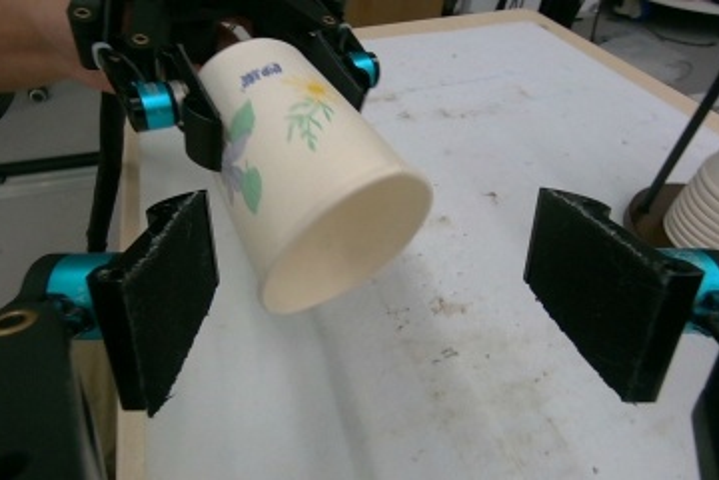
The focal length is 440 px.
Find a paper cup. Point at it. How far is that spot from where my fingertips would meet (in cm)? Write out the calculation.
Where the fingertips would meet: pixel (371, 264), depth ≈ 11.2 cm
Paper cup: pixel (330, 201), depth ≈ 11.8 cm
Forward = object depth - fingertip depth = 11.8 - 11.2 = 0.6 cm
Right of the fingertips ≈ -1.1 cm
Down from the fingertips ≈ -1.7 cm
Distance = sqrt(forward^2 + right^2 + down^2) = sqrt(0.6^2 + (-1.1)^2 + (-1.7)^2) = 2.1 cm
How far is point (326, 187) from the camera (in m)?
0.119
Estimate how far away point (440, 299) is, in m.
0.265
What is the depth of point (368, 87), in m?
0.168
